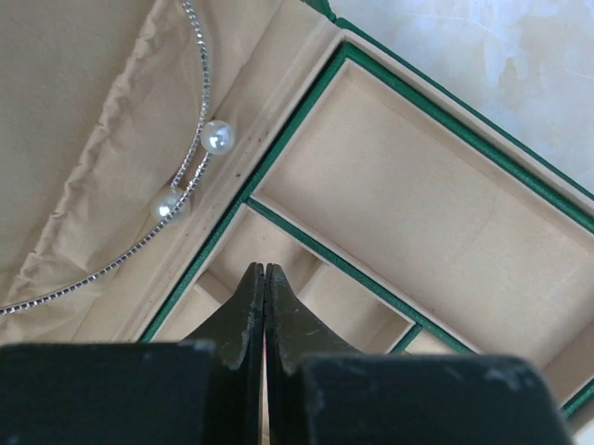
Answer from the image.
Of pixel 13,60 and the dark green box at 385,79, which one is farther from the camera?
the dark green box at 385,79
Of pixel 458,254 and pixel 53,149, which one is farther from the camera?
pixel 458,254
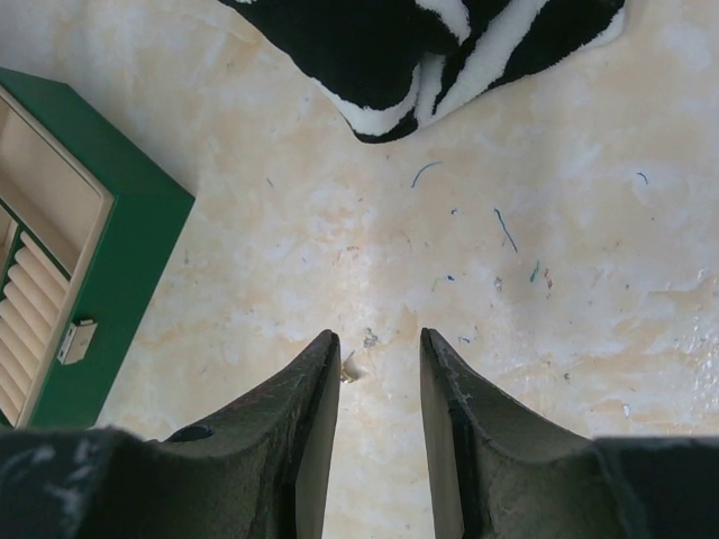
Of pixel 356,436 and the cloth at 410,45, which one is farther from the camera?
pixel 356,436
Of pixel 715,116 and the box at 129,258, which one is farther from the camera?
the box at 129,258
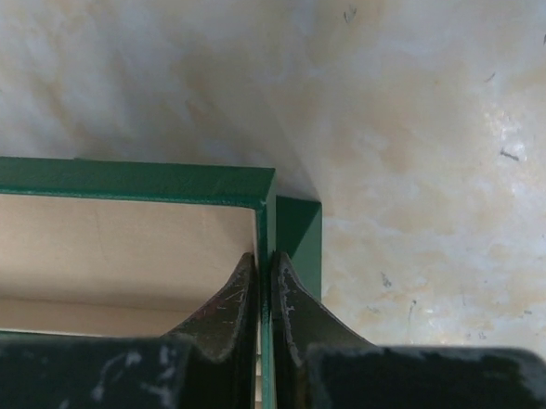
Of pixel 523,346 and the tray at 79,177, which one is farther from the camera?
pixel 523,346
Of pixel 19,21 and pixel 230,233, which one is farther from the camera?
pixel 19,21
